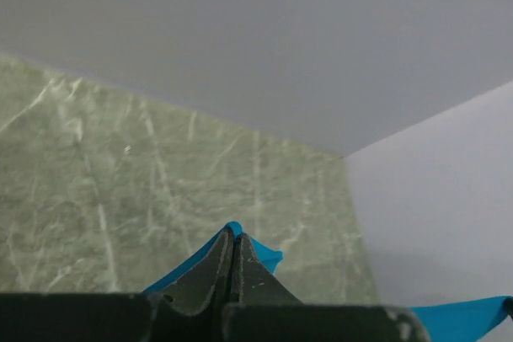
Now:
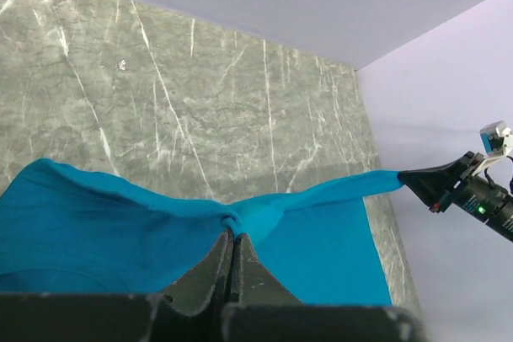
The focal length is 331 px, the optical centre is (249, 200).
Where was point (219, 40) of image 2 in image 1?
[216, 129]
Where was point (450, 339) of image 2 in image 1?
out of view
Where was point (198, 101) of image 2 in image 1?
[191, 183]
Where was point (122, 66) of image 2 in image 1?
[127, 151]
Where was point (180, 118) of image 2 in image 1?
[173, 197]
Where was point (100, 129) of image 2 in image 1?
[99, 205]
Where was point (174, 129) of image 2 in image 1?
[167, 207]
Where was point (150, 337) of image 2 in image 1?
on the gripper
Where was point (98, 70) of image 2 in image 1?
[105, 154]
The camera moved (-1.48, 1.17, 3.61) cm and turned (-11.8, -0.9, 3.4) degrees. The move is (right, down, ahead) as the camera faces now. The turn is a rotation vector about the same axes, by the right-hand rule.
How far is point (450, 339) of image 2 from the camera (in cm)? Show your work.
In image 1: out of view, so can't triangulate
Depth by eye ≈ 76.4 cm
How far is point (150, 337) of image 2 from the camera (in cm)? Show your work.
In image 1: it moves with the camera, so can't triangulate
Depth by eye ≈ 3.7 cm
